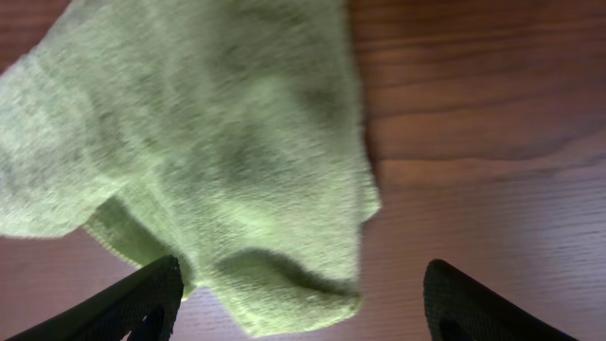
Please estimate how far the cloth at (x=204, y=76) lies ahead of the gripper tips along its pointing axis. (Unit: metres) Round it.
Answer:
0.04 m.
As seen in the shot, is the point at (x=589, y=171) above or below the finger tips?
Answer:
Above.
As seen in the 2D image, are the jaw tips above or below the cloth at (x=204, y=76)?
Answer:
Below.
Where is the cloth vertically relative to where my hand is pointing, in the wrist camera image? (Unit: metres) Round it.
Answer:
Up by 0.06 m.
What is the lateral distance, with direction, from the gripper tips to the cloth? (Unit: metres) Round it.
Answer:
Left by 0.03 m.
